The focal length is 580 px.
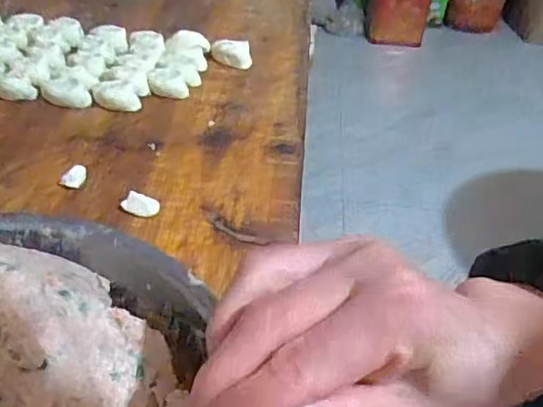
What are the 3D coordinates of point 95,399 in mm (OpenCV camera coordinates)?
(-73, 81, 241)

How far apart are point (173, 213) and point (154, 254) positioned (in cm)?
15.7

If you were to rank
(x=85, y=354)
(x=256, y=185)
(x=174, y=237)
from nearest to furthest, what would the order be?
(x=85, y=354), (x=174, y=237), (x=256, y=185)

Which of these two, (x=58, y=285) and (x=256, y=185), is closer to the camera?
(x=58, y=285)

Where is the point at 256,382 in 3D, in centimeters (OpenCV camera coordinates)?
(-0.5, 6.3, 20.4)

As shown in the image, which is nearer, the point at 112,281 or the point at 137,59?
the point at 112,281

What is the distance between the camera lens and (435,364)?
0.215 m

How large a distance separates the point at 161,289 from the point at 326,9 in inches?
91.94

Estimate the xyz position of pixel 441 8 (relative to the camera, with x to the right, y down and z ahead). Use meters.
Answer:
(0.765, -0.879, 2.622)

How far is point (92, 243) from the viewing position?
0.330m

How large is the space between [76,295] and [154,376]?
5.3cm

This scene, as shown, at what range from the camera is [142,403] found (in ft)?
0.846

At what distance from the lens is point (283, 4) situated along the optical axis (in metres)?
0.861

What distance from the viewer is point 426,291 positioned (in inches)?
8.41

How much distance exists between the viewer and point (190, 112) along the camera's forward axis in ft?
1.962

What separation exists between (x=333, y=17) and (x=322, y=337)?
247.5 centimetres

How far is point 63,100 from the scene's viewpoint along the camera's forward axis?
0.584 meters

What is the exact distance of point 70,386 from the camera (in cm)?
23.1

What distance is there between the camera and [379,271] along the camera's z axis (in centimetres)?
21.9

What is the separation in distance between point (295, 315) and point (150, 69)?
47.3 cm

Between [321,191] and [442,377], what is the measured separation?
63.52 inches

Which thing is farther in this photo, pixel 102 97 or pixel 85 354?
pixel 102 97

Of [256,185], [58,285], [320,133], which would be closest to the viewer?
[58,285]
